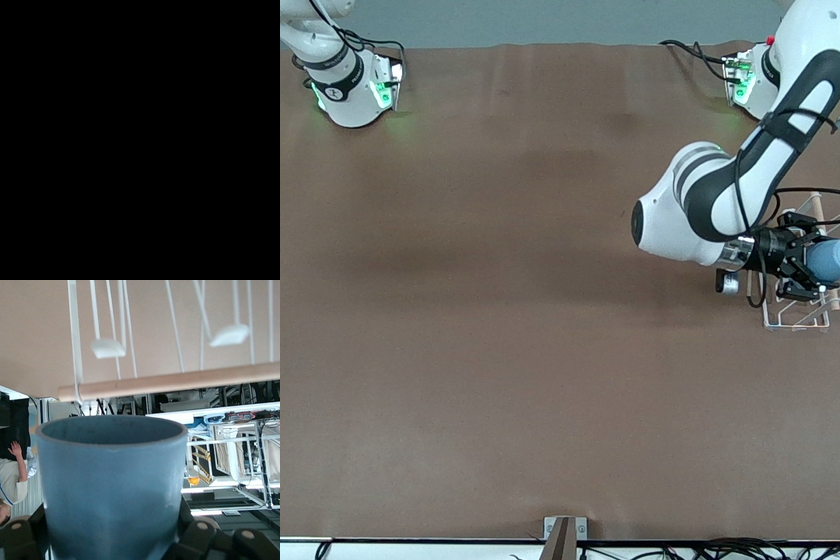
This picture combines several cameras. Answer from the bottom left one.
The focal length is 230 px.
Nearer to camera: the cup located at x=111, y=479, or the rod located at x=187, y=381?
The cup.

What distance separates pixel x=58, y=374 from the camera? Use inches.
25.5in.

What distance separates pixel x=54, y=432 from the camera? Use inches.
4.6in.

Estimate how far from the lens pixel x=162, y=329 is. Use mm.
452mm.

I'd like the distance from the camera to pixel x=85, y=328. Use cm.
41.7cm.

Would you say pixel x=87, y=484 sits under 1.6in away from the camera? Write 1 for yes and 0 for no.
0

